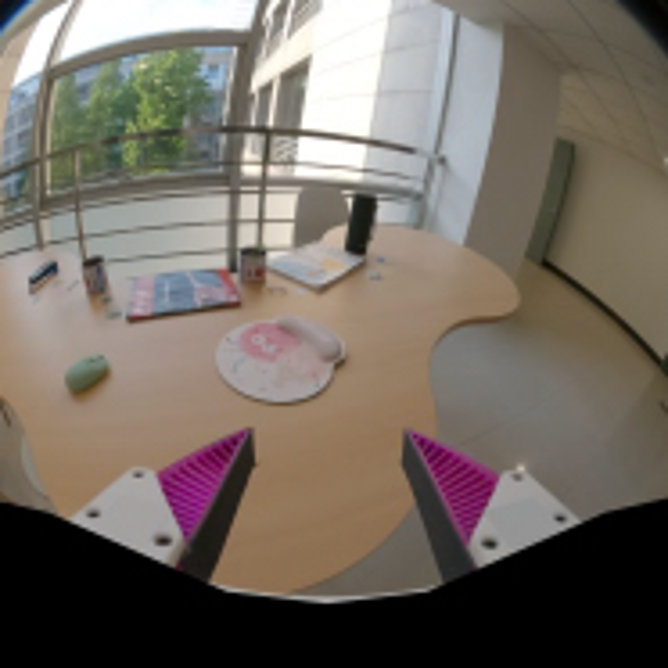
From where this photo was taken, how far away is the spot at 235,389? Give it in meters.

0.502 meters.

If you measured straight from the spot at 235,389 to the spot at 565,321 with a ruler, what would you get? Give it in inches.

139.4 inches.

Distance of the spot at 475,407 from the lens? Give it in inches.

64.6 inches.

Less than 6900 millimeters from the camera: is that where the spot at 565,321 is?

Yes.

